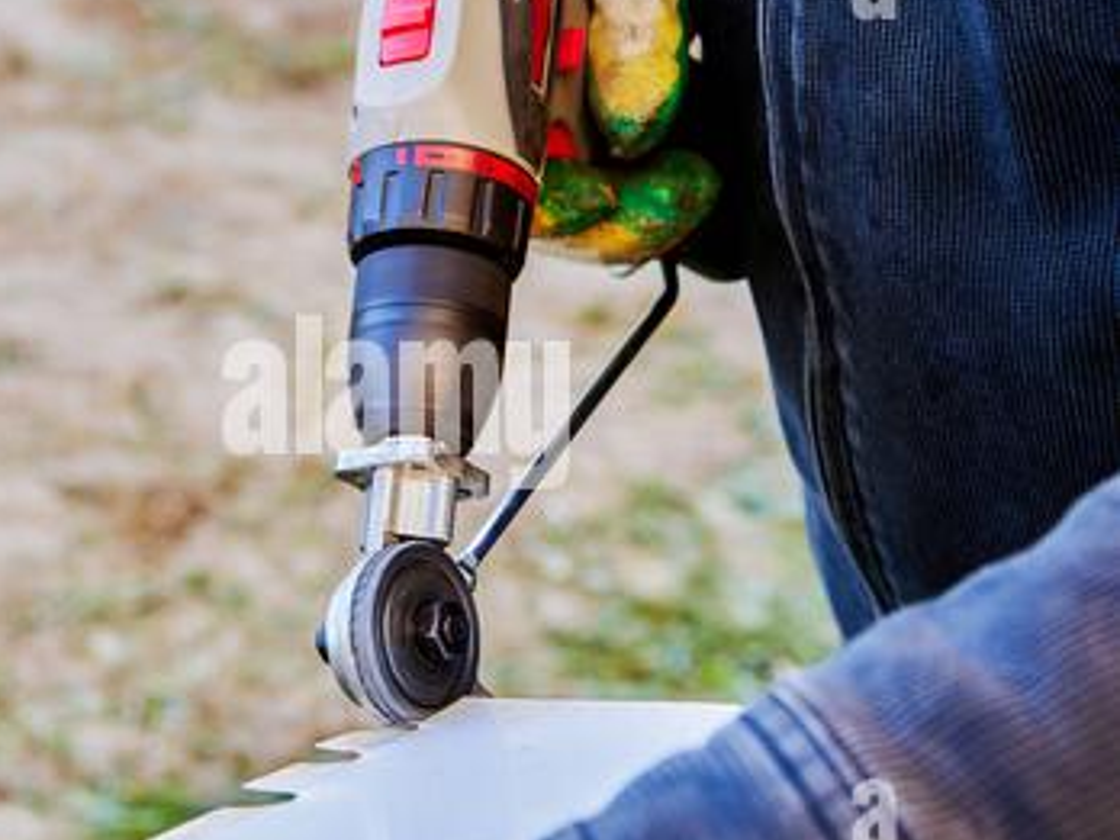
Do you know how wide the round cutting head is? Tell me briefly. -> The breadth of the round cutting head is about 53 millimetres.
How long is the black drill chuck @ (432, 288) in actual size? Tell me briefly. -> The physical length of the black drill chuck @ (432, 288) comes to roughly 91 millimetres.
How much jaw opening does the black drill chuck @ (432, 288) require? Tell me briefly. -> The black drill chuck @ (432, 288) measures 48 millimetres across.
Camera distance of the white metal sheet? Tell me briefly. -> Along the camera's viewing axis, the white metal sheet is 684 millimetres out.
